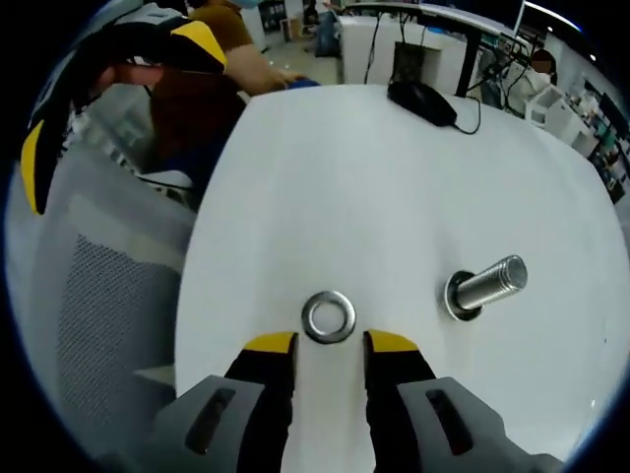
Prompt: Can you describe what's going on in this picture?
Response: A gripper with yellow-tipped fingers is positioned over a table with a metal ring and a threaded metal piece standing on it. A computer mouse sits near the far edge, and a cluttered indoor workspace with at least one person is visible behind. Another yellow-and-black gripper-like device appears at the upper left.

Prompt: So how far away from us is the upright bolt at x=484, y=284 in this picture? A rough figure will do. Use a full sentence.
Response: The distance from the camera to the upright bolt at x=484, y=284 is 8 cm.

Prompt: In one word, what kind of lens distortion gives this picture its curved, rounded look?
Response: Fisheye

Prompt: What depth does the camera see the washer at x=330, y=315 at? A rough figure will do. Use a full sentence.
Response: The camera sees the washer at x=330, y=315 at a depth of 13 cm.

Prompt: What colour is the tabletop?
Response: White

